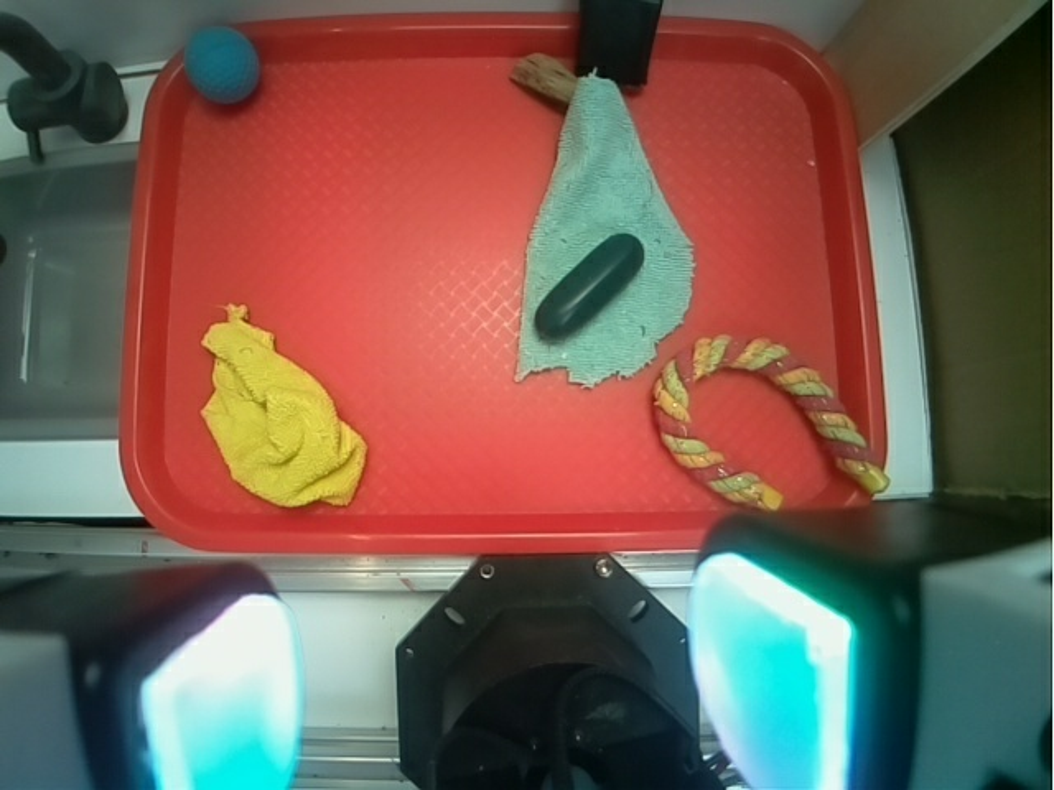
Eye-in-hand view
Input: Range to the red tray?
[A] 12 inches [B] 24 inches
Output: A
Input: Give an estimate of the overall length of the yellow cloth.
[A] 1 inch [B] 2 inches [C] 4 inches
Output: C
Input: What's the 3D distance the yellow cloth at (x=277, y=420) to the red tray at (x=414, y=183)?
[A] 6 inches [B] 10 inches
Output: A
